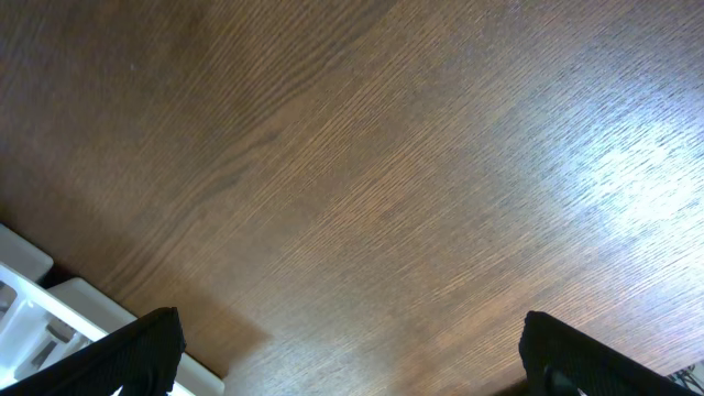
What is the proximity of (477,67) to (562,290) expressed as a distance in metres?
0.192

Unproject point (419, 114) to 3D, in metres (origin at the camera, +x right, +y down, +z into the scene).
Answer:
(0.049, -0.056, 0.245)

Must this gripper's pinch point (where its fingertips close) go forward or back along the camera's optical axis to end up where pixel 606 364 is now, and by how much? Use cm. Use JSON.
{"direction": "back", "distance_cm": 3.0}

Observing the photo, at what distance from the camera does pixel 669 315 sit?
28.5cm

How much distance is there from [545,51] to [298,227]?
0.212m

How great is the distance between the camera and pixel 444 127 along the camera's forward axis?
24.7 cm

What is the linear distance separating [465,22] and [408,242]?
0.161 metres

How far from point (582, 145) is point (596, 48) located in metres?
0.061

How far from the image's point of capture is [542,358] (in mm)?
84

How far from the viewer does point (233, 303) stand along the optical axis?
1.085 ft

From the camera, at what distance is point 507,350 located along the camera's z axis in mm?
317

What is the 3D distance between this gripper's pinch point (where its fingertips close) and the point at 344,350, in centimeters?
26.8

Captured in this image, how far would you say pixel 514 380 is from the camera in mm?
329

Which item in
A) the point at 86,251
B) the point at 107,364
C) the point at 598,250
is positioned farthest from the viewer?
the point at 86,251

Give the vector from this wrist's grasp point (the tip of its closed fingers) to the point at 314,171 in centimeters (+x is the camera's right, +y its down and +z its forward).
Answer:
(-2.6, -5.4, 17.6)

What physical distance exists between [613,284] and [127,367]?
33.0 centimetres

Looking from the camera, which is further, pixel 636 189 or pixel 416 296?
pixel 416 296

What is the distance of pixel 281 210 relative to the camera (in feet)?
0.940

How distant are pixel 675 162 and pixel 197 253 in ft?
1.210

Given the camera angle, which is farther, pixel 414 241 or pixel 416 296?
pixel 416 296

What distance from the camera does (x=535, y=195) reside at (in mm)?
258

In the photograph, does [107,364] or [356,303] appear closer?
[107,364]

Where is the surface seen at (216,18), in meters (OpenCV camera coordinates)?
(-0.088, -0.119, 0.235)

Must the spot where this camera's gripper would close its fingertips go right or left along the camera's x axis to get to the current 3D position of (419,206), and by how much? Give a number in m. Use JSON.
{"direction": "right", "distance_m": 0.054}

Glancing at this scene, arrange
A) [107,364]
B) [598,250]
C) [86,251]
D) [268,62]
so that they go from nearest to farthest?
1. [107,364]
2. [268,62]
3. [598,250]
4. [86,251]

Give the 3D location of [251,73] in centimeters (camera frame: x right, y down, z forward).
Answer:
(-6.8, -8.6, 24.7)

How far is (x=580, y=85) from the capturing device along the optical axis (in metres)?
0.227
